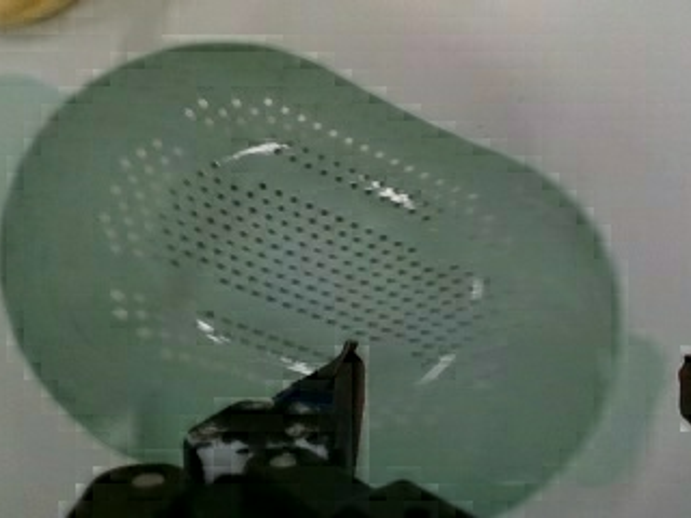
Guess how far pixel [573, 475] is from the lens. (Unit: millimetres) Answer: around 314 mm
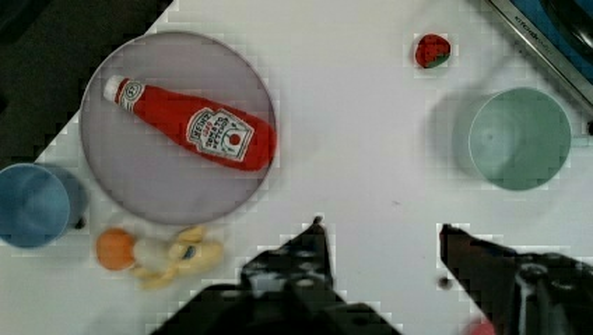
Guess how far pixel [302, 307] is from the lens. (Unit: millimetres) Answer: around 96 mm
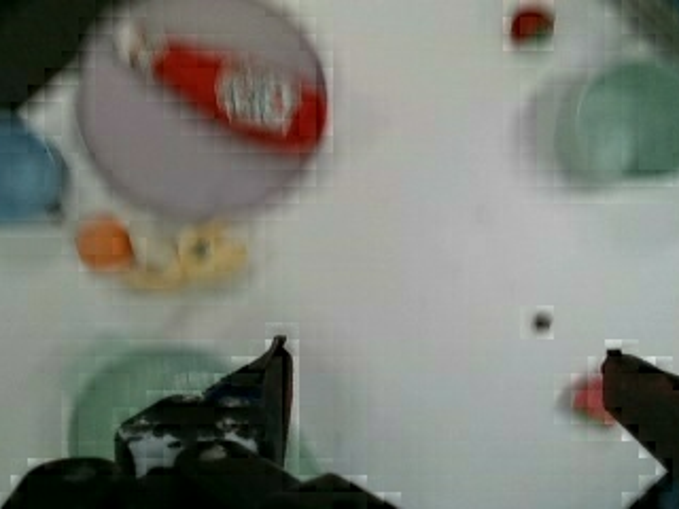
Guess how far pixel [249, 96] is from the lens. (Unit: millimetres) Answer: around 609 mm
